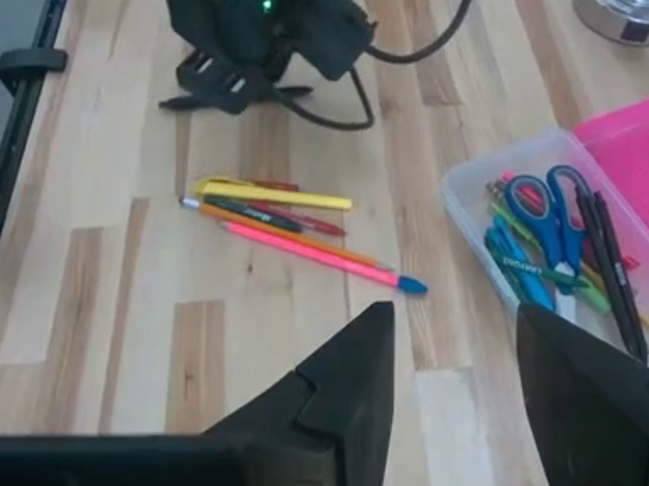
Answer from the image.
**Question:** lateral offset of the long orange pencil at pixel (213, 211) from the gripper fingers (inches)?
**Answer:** Estimate: 6.8 inches to the left.

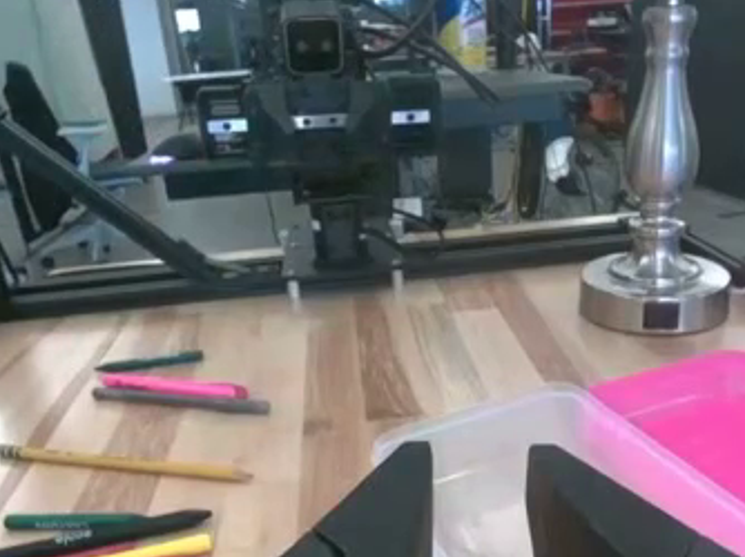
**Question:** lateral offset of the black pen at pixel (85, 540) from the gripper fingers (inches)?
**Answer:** Estimate: 7.3 inches to the left.

